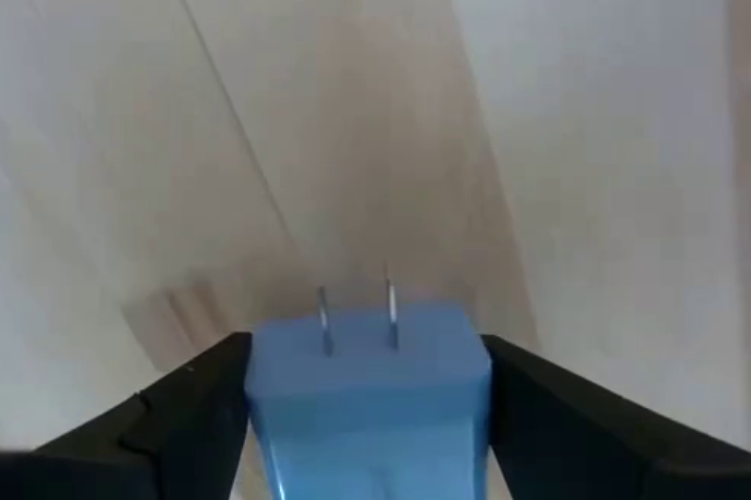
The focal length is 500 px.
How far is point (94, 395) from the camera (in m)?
0.124
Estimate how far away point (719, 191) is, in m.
0.099
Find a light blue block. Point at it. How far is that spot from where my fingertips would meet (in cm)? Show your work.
Where the fingertips would meet: at (365, 356), depth: about 10.9 cm
Light blue block: at (369, 413), depth: about 8.4 cm
Ahead = object depth - fingertip depth = 8.4 - 10.9 = -2.5 cm
Right of the fingertips: about -0.2 cm
Down from the fingertips: about 0.5 cm
Distance = sqrt(ahead^2 + right^2 + down^2) = sqrt((-2.5)^2 + (-0.2)^2 + 0.5^2) = 2.6 cm
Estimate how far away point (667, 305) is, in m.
0.110
